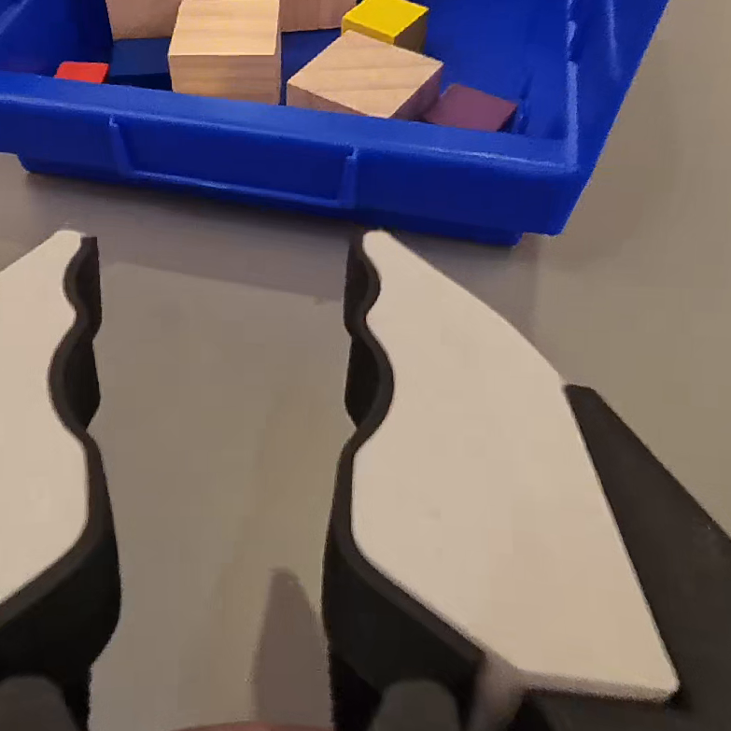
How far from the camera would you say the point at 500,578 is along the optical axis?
0.075 meters

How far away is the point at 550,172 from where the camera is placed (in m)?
0.215

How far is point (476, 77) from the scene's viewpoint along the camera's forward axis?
31.7cm

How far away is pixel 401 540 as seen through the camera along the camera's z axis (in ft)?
0.252
